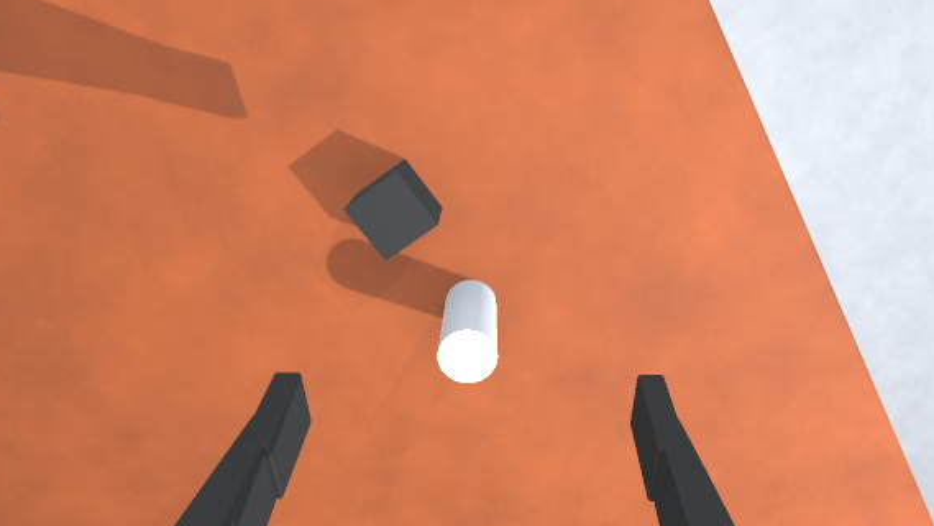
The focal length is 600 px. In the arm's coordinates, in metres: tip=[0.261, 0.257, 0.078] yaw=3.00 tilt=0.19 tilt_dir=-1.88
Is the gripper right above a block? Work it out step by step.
Block: pixel (394, 209)
Where the gripper would land: (477, 237)
Offset right in the image ≈ -0.038 m
Offset up in the image ≈ 0.023 m
Image right, in the arm's axes = (cos(yaw), sin(yaw)) = (cos(3.00), sin(3.00)) = (-0.990, 0.141)
Image up, in the arm's axes = (-sin(yaw), cos(yaw)) = (-0.141, -0.990)
Move = offset right × image right + offset up × image up = -0.038 × (-0.990, 0.141) + 0.023 × (-0.141, -0.990) = (0.034, -0.028) m
New position = tip + move = (0.261, 0.257) + (0.034, -0.028) = (0.295, 0.229) m
Length of the move = √(0.034² + (-0.028)²) = 0.044 m
Lined up (within 0.02 m)? 0.044 ≥ 0.02, so no
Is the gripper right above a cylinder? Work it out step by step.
Cylinder: pixel (468, 332)
Where the gripper would land: (477, 237)
Offset right in the image ≈ -0.003 m
Offset up in the image ≈ -0.026 m
Image right, in the arm's axes = (cos(yaw), sin(yaw)) = (cos(3.00), sin(3.00)) = (-0.990, 0.141)
Image up, in the arm's axes = (-sin(yaw), cos(yaw)) = (-0.141, -0.990)
Move = offset right × image right + offset up × image up = -0.003 × (-0.990, 0.141) + (-0.026) × (-0.141, -0.990) = (0.007, 0.025) m
New position = tip + move = (0.261, 0.257) + (0.007, 0.025) = (0.268, 0.282) m
Length of the move = √(0.007² + 0.025²) = 0.026 m
Lined up (within 0.02 m)? 0.026 ≥ 0.02, so no
